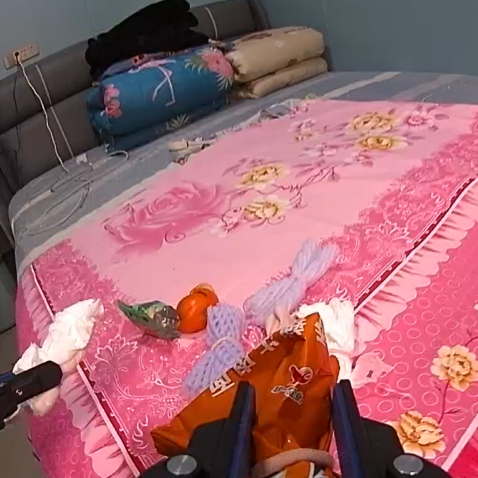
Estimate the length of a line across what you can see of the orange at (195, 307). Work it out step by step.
Real span: about 6.9 cm
Endpoints: (184, 334), (206, 284)
Apparent span = sqrt((206 - 184)^2 + (334 - 284)^2) = 55 px
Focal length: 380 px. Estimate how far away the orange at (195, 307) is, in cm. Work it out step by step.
Depth = focal length * real span / apparent span = 380 * 6.9 / 55 = 47.7 cm
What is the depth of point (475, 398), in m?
0.305
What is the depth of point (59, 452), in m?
0.354
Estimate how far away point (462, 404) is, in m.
0.305
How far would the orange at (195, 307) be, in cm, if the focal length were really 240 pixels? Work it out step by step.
Depth = focal length * real span / apparent span = 240 * 6.9 / 55 = 30.1 cm
